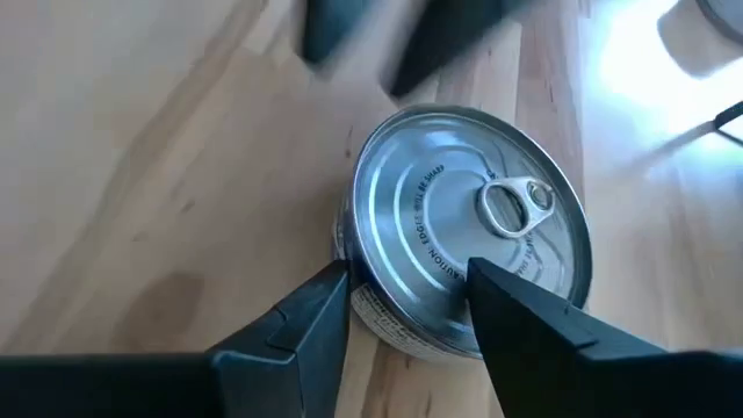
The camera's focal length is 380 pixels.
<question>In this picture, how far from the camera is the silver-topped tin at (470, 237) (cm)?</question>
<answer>About 11.2 cm.</answer>
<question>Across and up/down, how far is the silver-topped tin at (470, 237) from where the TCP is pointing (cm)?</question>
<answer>1.7 cm right; 0.9 cm up.</answer>
